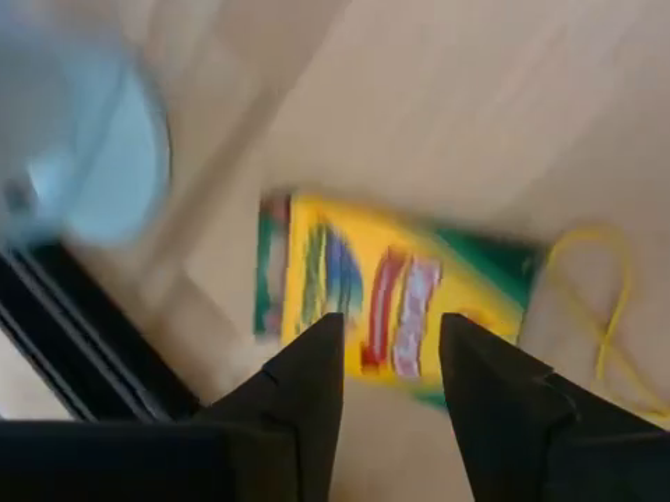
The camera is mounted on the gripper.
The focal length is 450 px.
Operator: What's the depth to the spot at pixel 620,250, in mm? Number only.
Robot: 145
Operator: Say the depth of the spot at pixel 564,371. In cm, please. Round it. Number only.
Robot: 16
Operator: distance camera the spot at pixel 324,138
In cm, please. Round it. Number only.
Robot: 18
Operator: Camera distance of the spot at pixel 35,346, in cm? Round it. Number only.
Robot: 27
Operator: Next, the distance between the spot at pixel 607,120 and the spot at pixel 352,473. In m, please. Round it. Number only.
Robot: 0.18
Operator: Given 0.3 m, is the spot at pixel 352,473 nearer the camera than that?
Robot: yes
